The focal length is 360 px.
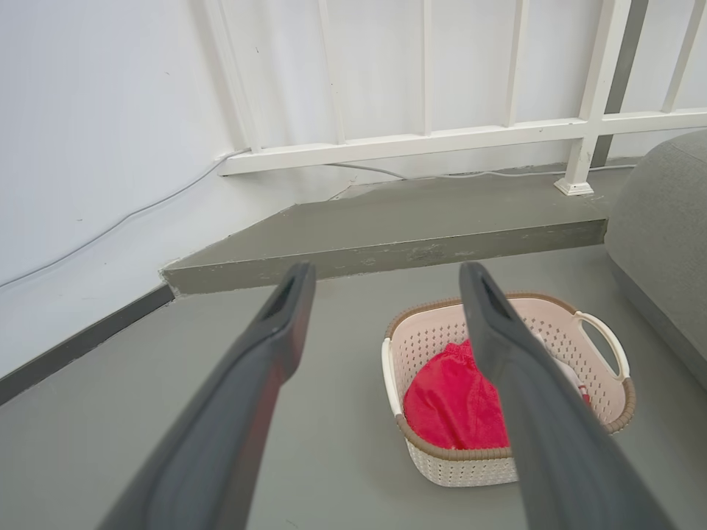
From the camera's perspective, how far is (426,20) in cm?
64.2

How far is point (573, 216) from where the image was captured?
78.8 cm

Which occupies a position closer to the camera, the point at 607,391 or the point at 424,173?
the point at 607,391

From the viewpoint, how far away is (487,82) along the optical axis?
92.4 centimetres

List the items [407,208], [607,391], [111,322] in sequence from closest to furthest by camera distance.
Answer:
[607,391], [111,322], [407,208]

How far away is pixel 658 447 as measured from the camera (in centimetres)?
45.6

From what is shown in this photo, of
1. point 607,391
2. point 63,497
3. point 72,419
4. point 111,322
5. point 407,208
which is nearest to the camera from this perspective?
point 607,391

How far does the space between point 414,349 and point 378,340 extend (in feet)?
0.398

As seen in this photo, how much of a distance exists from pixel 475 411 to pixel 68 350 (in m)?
0.757

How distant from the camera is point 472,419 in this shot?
471mm

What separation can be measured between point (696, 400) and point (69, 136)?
1064mm

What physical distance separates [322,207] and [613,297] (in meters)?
0.695

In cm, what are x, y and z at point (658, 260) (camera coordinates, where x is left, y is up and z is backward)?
(-45.9, 0.7, -50.4)

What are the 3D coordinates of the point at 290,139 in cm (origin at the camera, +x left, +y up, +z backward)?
(15.9, 31.9, -90.5)

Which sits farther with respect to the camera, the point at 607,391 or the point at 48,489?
the point at 48,489

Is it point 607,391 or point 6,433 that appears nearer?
point 607,391

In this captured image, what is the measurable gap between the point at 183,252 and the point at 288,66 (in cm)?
48.8

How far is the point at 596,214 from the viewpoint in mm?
786

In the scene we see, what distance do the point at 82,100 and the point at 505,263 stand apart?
2.809 feet

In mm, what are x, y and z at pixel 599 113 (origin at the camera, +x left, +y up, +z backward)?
(-561, 346, -765)

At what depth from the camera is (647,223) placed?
0.522 metres

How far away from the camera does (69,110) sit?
57.8cm

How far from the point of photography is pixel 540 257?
79.8cm
